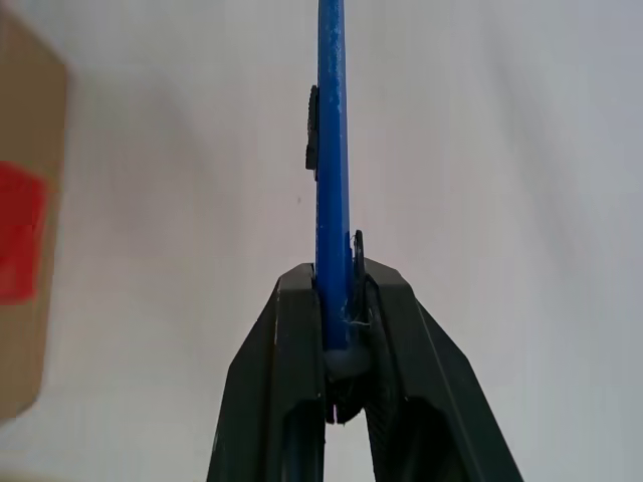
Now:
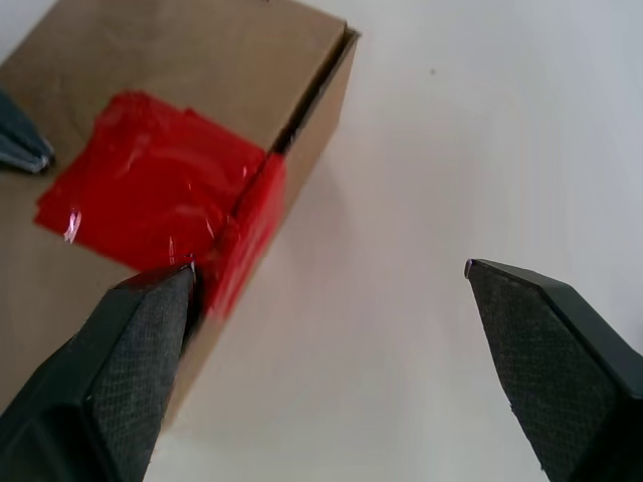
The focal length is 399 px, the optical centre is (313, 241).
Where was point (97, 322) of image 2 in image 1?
on the gripper
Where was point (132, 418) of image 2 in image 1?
on the gripper
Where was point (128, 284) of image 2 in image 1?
on the gripper
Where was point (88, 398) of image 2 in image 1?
on the gripper
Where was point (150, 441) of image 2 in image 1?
on the gripper
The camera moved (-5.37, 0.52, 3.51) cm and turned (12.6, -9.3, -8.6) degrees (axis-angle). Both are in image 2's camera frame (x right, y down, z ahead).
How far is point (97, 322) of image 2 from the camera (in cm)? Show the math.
Same point in image 1: it moves with the camera, so can't triangulate
Depth by eye ≈ 6.6 cm
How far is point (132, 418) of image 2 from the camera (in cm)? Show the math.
Same point in image 1: it moves with the camera, so can't triangulate
Depth by eye ≈ 6.5 cm
